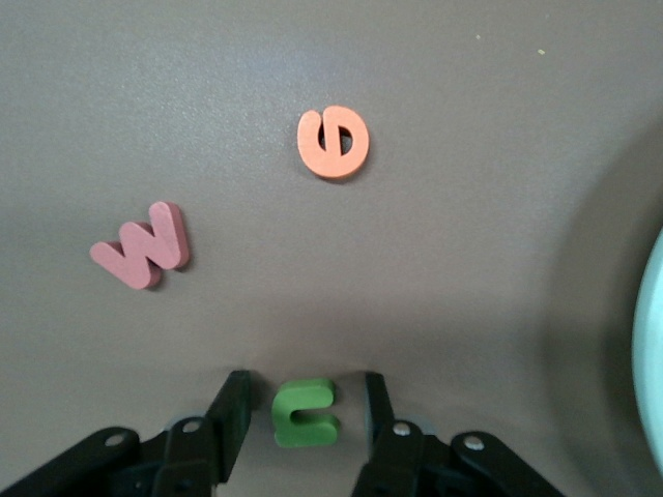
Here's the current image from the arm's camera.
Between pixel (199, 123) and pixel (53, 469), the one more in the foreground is pixel (53, 469).
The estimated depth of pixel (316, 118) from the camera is 0.144 meters.
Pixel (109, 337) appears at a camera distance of 0.159 meters.
